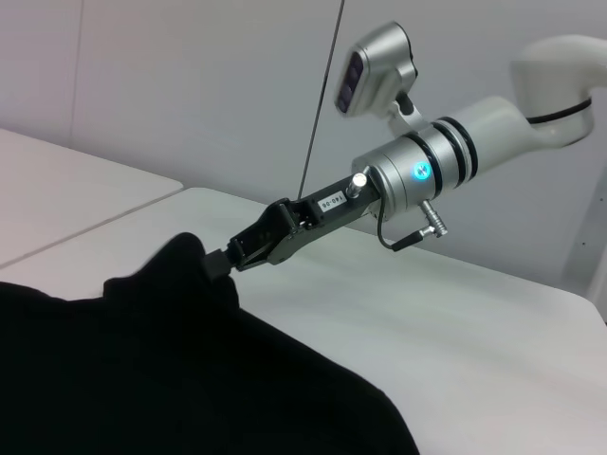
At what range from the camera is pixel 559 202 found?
2.634ft

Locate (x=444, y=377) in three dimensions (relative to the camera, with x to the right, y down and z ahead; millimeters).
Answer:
(126, 126, 497)

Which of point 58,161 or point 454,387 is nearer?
point 454,387

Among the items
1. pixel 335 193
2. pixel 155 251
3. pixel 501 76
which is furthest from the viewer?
pixel 501 76

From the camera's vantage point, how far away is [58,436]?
1.070 feet

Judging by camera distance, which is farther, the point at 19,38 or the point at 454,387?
the point at 19,38

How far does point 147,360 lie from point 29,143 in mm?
604

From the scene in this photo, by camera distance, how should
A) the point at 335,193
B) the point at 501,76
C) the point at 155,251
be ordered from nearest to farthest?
1. the point at 335,193
2. the point at 155,251
3. the point at 501,76

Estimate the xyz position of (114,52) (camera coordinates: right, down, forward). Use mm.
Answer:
(-271, -265, 863)

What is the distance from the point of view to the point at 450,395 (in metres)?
0.472

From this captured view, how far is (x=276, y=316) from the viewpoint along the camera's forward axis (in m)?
0.537

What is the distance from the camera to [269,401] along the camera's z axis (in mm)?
390

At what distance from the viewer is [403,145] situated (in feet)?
1.567

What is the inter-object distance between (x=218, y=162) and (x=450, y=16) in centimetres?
38.6

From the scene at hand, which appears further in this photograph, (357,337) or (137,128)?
(137,128)

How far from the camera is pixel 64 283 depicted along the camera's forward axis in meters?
0.511

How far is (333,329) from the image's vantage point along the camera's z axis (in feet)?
1.760

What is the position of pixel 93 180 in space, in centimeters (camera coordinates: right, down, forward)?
(-27.7, -6.9, 79.2)

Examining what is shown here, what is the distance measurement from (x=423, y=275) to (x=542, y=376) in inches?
8.48

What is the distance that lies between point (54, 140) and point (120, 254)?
0.419 metres

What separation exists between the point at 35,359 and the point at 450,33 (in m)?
0.642

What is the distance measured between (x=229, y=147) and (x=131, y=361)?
521mm

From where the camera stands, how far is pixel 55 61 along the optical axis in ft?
2.897
